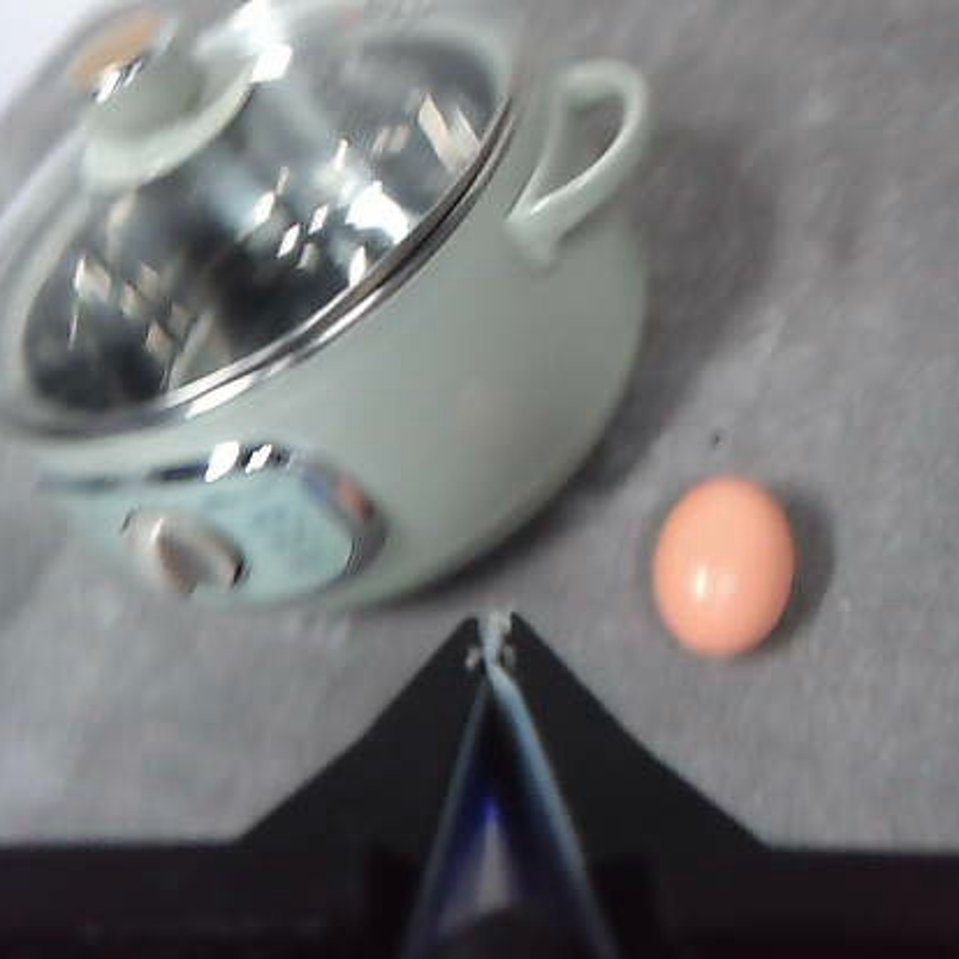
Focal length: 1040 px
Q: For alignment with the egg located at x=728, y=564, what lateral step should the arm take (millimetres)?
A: 72 mm to the right
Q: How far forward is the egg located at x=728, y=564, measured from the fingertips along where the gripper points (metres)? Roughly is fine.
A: Approx. 0.17 m
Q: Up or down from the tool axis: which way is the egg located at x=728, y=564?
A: Down
